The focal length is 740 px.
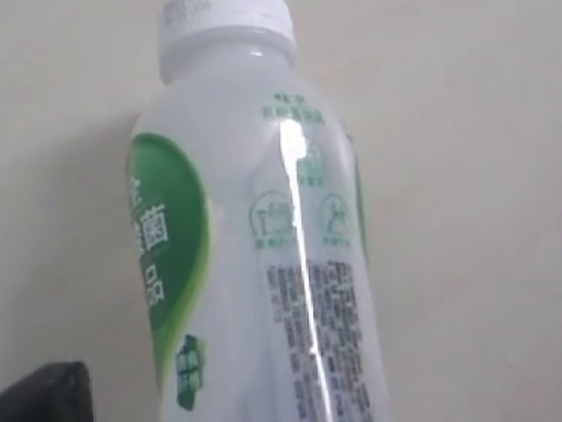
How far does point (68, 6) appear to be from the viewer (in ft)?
0.894

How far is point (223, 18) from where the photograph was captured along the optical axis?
204 mm

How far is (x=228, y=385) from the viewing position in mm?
164

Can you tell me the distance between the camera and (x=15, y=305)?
0.789ft

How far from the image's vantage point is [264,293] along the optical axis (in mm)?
171

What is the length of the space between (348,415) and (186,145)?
7.6 cm

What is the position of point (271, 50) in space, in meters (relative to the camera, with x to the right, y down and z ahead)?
(-0.002, -0.044, 0.204)

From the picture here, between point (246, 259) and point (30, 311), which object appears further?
point (30, 311)

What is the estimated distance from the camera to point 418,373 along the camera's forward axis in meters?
0.217

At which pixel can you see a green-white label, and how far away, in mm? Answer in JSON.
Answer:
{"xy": [273, 320], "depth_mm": 169}

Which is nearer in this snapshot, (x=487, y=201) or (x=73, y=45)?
(x=487, y=201)

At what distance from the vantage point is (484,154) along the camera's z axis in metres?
0.236

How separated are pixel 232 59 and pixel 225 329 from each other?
74 mm

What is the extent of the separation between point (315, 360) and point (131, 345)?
8.4 centimetres

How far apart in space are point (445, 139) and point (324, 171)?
0.070 metres

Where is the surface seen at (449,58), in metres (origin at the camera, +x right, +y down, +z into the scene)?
(0.057, -0.052, 0.248)

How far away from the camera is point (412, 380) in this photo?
21.7 cm

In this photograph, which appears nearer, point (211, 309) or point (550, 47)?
point (211, 309)
